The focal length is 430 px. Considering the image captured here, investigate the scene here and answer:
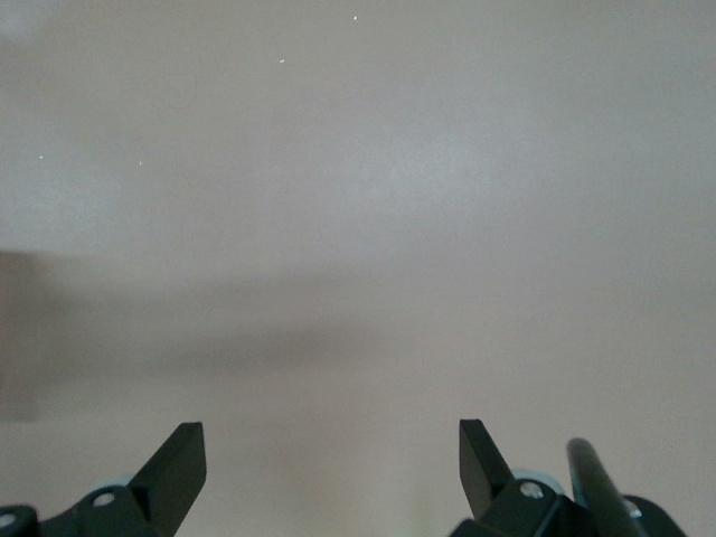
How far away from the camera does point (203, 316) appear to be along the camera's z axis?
619mm

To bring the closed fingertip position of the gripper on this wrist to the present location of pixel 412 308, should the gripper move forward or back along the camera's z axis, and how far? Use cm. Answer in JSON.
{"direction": "forward", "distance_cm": 45.4}

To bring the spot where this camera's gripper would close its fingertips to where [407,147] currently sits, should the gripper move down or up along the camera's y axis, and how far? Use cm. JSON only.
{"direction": "up", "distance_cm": 22.9}

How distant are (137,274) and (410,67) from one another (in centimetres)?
47.7

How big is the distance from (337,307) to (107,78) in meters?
0.442

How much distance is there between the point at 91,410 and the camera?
63.4 centimetres

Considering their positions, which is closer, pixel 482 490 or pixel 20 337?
pixel 482 490

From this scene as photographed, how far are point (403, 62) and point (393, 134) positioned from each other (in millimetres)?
97

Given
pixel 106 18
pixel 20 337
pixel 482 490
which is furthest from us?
pixel 20 337

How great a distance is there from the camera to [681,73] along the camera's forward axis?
582mm

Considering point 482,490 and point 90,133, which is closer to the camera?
point 482,490

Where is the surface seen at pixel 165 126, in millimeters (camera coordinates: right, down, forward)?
(-269, -197, 591)

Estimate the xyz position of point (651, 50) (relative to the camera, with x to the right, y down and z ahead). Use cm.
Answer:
(39.3, -29.6, 57.9)

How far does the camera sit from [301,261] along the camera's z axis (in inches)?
24.04

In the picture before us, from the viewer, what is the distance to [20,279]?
24.13 inches

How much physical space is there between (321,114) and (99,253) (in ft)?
1.214

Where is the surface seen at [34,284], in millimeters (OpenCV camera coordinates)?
(-468, 21, 614)

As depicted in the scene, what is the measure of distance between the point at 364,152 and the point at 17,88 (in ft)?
1.574

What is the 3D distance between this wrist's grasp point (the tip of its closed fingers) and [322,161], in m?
0.482

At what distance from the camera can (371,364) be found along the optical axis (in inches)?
24.66

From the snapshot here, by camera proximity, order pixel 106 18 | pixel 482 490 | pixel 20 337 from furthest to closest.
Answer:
pixel 20 337
pixel 106 18
pixel 482 490

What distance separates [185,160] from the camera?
59.6 centimetres

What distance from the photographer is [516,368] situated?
0.628 m

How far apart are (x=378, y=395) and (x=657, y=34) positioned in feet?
2.052

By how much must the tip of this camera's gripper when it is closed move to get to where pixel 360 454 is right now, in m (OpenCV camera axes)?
(0.011, 0.214, 0.477)

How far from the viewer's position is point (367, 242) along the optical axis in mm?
608
